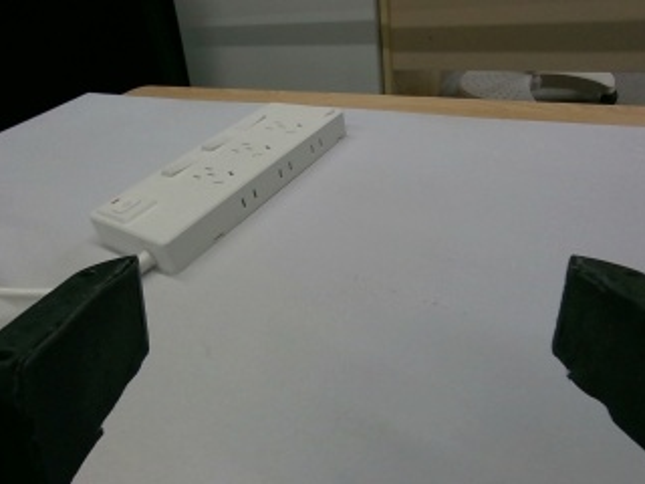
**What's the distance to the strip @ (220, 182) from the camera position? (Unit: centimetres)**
around 31.3 cm

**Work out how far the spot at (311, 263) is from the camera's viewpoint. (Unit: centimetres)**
around 26.5 cm

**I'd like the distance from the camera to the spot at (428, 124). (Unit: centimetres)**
around 40.4 cm

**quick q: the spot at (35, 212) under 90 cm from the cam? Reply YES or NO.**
YES

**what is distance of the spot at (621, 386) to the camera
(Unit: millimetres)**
around 77 mm

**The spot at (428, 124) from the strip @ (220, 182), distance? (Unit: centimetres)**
around 20.4 cm

